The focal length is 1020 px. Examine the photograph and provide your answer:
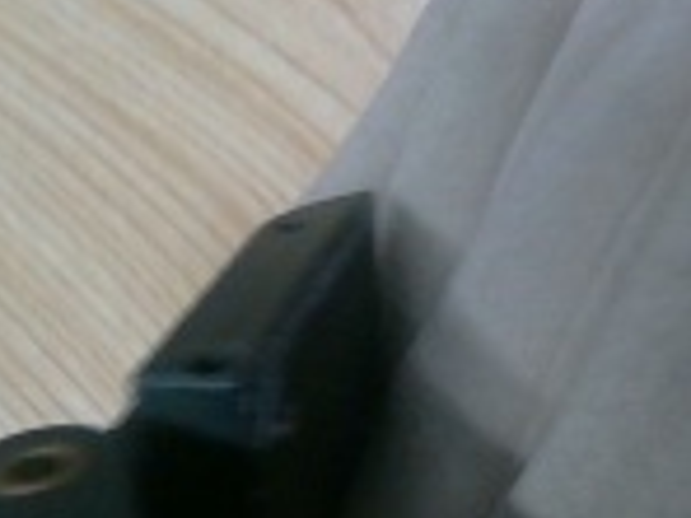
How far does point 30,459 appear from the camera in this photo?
0.072 m

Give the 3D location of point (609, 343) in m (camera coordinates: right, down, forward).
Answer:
(0.021, 0.007, 0.079)

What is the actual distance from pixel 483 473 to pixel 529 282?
17 mm

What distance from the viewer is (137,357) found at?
0.475 ft

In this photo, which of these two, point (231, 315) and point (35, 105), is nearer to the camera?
point (231, 315)

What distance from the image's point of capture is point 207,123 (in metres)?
0.155

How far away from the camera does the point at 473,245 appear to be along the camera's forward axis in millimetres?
94

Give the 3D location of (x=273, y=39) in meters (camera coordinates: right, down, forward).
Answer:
(-0.010, -0.033, 0.156)

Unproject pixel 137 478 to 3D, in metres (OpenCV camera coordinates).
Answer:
(-0.013, 0.014, 0.071)

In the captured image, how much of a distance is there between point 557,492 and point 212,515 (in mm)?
25

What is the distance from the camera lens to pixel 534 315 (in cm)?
8.5

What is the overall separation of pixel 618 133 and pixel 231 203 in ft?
0.241

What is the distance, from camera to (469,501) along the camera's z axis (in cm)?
8.3

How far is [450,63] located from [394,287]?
2.5 cm

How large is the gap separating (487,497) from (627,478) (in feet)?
0.040

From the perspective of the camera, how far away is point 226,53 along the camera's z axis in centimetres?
15.8

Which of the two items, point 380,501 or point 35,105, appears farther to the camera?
point 35,105

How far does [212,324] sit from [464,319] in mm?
23

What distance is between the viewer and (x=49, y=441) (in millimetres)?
73

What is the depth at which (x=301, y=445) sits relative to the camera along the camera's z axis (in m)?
0.077

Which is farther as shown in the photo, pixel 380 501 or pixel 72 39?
pixel 72 39
